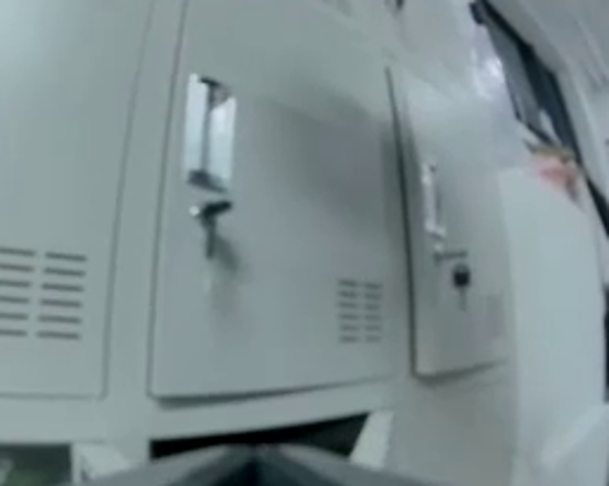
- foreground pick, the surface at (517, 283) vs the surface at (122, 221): The surface at (122, 221).
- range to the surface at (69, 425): 0.188 m.
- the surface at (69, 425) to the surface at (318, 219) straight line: 0.273 m.
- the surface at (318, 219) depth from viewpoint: 0.346 m.
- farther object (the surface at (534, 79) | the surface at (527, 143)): The surface at (534, 79).
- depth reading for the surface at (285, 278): 0.307 m.
